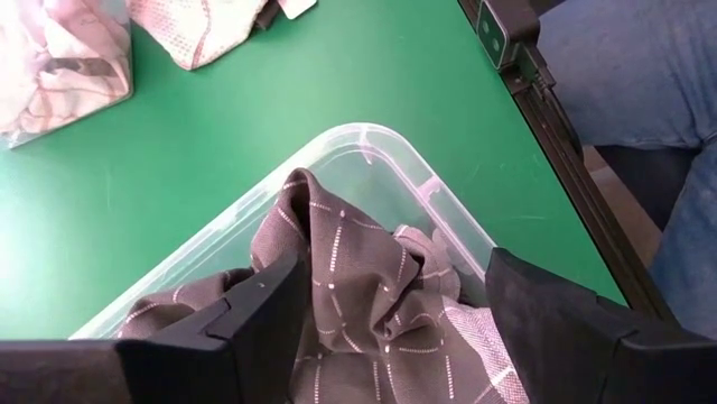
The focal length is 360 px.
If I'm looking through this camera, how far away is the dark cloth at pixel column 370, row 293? Somewhere near 0.168 meters.
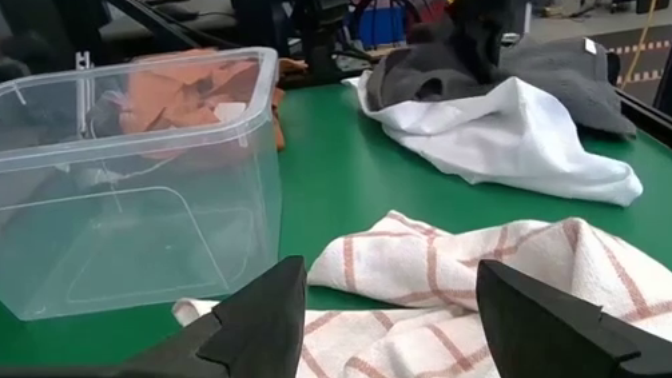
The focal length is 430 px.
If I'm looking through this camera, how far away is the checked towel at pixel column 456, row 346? Somewhere near 0.243 meters.
